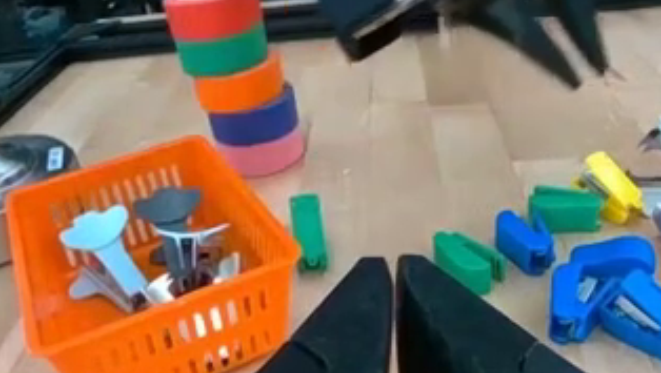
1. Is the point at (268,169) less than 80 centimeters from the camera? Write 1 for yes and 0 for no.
1
